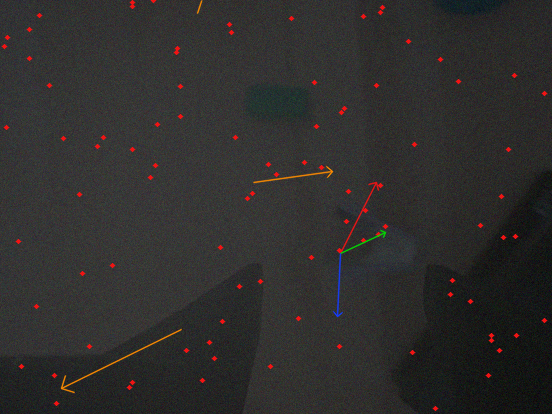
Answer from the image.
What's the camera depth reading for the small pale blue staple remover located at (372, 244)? Approx. 227 mm
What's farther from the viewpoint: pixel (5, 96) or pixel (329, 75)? Pixel (5, 96)
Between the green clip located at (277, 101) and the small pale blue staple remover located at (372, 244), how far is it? Approx. 105 mm
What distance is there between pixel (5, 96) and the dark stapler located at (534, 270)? Approx. 379 mm
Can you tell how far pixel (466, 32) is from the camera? Approx. 213 mm
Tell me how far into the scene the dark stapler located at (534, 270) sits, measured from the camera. Approx. 165 mm
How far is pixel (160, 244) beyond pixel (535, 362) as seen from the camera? Approx. 216 mm
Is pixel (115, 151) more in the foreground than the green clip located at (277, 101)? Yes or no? No
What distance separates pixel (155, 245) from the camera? Approx. 274 mm
